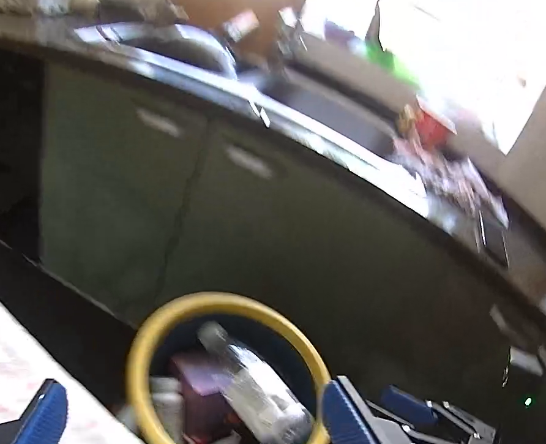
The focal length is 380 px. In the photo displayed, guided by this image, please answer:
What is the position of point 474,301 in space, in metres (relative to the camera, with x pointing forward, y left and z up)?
(0.673, -0.413, -0.135)

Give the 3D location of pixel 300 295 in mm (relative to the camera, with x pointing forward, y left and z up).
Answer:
(792, -61, -153)

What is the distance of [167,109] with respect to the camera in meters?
0.671

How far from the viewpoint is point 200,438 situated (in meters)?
0.411

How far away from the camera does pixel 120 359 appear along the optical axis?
0.950 metres

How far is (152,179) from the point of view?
0.757 meters

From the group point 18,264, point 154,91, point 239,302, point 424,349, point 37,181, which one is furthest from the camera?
point 18,264

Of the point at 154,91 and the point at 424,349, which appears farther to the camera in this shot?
the point at 424,349

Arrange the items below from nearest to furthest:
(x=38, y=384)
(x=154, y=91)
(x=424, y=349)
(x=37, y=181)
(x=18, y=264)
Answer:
(x=38, y=384) → (x=154, y=91) → (x=424, y=349) → (x=37, y=181) → (x=18, y=264)

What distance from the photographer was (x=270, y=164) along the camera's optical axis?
67.2 centimetres

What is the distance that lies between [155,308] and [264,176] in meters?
0.512

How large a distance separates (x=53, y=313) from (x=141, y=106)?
696 mm

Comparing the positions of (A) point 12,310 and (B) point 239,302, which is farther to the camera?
(A) point 12,310

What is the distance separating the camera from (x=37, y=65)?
678 millimetres

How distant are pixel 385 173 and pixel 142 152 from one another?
0.476 metres

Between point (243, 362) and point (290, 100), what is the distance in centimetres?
67.0

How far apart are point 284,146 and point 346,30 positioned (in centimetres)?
63.1

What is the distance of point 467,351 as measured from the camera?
0.728 metres

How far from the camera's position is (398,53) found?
1049mm

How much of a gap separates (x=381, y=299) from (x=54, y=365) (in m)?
0.633

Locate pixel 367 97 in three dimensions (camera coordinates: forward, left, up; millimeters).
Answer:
(1098, -301, 385)

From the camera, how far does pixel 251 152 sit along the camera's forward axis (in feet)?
2.202

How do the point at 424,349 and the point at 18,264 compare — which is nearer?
the point at 424,349
